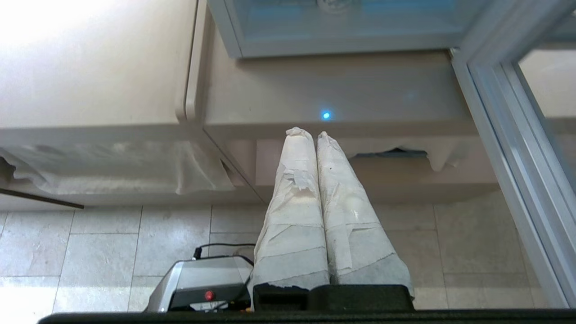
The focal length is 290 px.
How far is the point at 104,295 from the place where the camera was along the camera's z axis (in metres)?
1.240

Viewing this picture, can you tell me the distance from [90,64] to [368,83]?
46.1cm

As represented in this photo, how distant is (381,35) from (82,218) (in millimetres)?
1476

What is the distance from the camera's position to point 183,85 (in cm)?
43.4

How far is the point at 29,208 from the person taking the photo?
1.249 meters

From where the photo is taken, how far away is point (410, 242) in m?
1.229

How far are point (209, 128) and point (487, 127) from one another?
1.294 feet

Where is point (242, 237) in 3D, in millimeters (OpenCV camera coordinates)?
(-205, 327, 1272)

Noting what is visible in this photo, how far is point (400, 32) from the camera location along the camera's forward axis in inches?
16.30

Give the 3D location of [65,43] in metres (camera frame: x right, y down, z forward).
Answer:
(-0.389, -0.208, 0.504)

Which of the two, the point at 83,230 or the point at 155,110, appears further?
the point at 83,230

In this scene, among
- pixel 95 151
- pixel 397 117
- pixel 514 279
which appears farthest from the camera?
pixel 514 279

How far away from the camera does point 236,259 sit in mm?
1021

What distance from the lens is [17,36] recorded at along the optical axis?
51.4 cm

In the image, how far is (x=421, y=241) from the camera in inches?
48.29

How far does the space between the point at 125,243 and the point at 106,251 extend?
0.296ft

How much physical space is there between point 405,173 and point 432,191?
0.183m

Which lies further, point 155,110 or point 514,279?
point 514,279

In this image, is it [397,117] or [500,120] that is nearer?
[500,120]

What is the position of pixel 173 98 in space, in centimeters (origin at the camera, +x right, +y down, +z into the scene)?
(-18.2, -10.1, 45.9)

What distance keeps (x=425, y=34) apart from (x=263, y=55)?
239 millimetres

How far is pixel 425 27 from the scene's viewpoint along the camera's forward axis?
0.413 m

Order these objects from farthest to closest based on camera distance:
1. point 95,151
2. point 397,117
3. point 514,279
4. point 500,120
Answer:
point 514,279 > point 95,151 > point 397,117 > point 500,120
